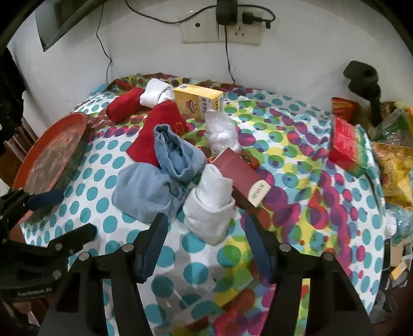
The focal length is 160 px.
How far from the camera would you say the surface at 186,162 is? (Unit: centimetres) 14.8
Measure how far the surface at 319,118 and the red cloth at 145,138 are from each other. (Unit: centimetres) 33.5
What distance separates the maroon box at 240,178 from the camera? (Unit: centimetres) 14.9
